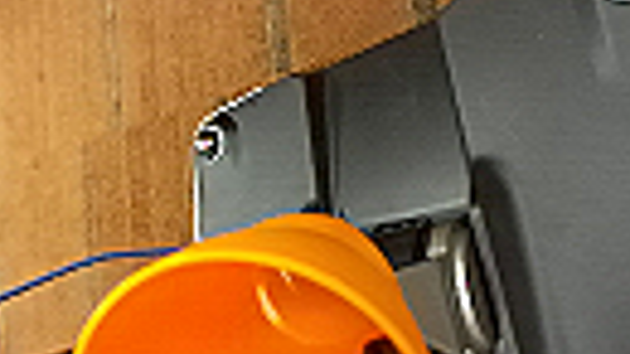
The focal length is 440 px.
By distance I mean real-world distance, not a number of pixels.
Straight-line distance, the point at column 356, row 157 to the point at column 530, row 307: 26.7 centimeters.
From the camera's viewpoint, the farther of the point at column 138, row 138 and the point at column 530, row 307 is the point at column 138, row 138.
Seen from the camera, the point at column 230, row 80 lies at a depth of 103.9 centimeters.
